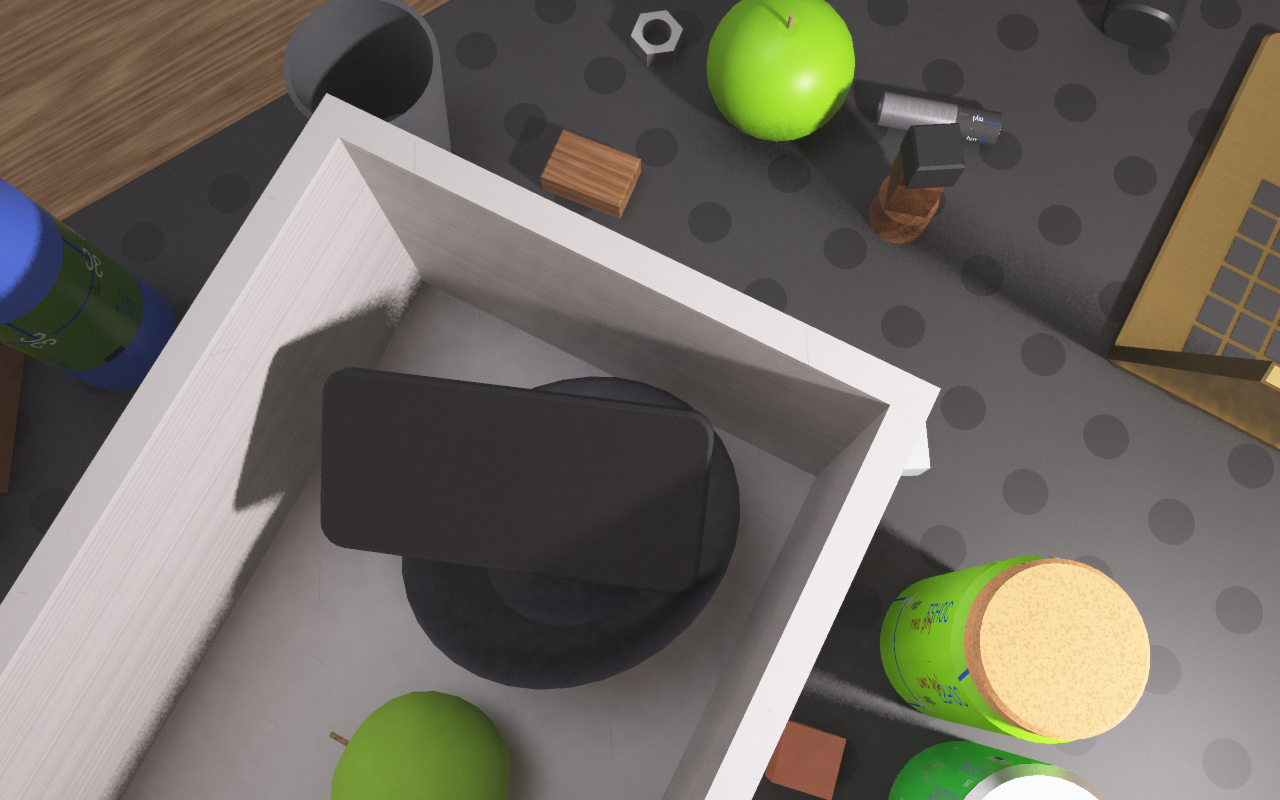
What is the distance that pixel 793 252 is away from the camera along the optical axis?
57.8 centimetres

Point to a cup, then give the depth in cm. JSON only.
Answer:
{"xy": [370, 65], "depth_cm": 55.1}

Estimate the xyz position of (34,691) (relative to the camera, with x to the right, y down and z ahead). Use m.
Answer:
(-0.222, 0.107, 0.389)

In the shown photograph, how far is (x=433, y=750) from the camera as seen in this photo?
0.45m

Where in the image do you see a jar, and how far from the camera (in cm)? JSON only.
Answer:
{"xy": [1019, 649], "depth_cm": 38.4}

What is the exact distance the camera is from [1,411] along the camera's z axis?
543mm

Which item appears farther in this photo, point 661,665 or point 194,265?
point 194,265

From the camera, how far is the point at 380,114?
0.59m

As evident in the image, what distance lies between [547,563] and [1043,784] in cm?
21.2

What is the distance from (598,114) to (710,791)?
1.253 ft

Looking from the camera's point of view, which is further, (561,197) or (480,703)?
(561,197)

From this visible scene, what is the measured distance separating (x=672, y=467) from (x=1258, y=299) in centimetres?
35.3

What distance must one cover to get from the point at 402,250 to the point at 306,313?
0.265 ft

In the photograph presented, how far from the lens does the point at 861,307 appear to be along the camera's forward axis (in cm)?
57.1

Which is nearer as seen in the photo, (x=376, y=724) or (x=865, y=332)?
(x=376, y=724)

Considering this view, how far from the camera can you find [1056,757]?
0.52 metres

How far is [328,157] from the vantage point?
408 mm

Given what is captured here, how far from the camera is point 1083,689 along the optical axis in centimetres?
38.1

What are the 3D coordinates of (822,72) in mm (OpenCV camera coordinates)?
(92, -164, 532)
